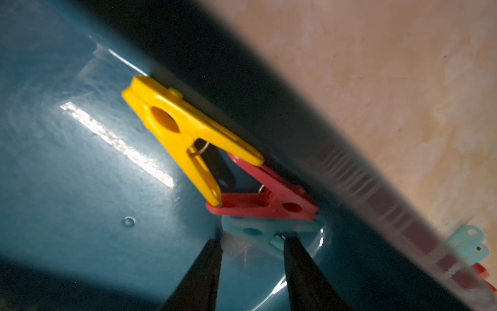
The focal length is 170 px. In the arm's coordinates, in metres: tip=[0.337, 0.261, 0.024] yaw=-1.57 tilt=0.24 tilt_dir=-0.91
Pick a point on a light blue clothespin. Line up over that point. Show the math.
Light blue clothespin: pixel (257, 231)
Where the gripper would land: (248, 243)
Offset right in the image ≈ 0.005 m
Offset up in the image ≈ 0.008 m
Image right, in the arm's axes = (cos(yaw), sin(yaw)) = (cos(-1.57), sin(-1.57)) = (0.001, -1.000)
Image up, in the arm's axes = (-sin(yaw), cos(yaw)) = (1.000, 0.001)
Move = offset right × image right + offset up × image up = 0.005 × (0.001, -1.000) + 0.008 × (1.000, 0.001) = (0.008, -0.005) m
New position = tip + move = (0.337, 0.261) + (0.008, -0.005) = (0.345, 0.256) m
Distance to move = √(0.008² + (-0.005)²) = 0.009 m
Already lined up (within 0.02 m)? 0.009 < 0.02, so yes
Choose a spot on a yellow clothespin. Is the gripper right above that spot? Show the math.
Yellow clothespin: pixel (185, 134)
Where the gripper would land: (248, 243)
Offset right in the image ≈ -0.027 m
Offset up in the image ≈ 0.063 m
Image right, in the arm's axes = (cos(yaw), sin(yaw)) = (cos(-1.57), sin(-1.57)) = (0.001, -1.000)
Image up, in the arm's axes = (-sin(yaw), cos(yaw)) = (1.000, 0.001)
Move = offset right × image right + offset up × image up = -0.027 × (0.001, -1.000) + 0.063 × (1.000, 0.001) = (0.063, 0.027) m
New position = tip + move = (0.337, 0.261) + (0.063, 0.027) = (0.400, 0.288) m
Distance to move = √(0.063² + 0.027²) = 0.069 m
Lined up (within 0.02 m)? 0.069 ≥ 0.02, so no
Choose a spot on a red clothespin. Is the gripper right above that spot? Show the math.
Red clothespin: pixel (268, 199)
Where the gripper would land: (248, 243)
Offset right in the image ≈ 0.010 m
Offset up in the image ≈ 0.029 m
Image right, in the arm's axes = (cos(yaw), sin(yaw)) = (cos(-1.57), sin(-1.57)) = (0.001, -1.000)
Image up, in the arm's axes = (-sin(yaw), cos(yaw)) = (1.000, 0.001)
Move = offset right × image right + offset up × image up = 0.010 × (0.001, -1.000) + 0.029 × (1.000, 0.001) = (0.029, -0.010) m
New position = tip + move = (0.337, 0.261) + (0.029, -0.010) = (0.366, 0.251) m
Distance to move = √(0.029² + (-0.010)²) = 0.031 m
Lined up (within 0.02 m)? 0.031 ≥ 0.02, so no
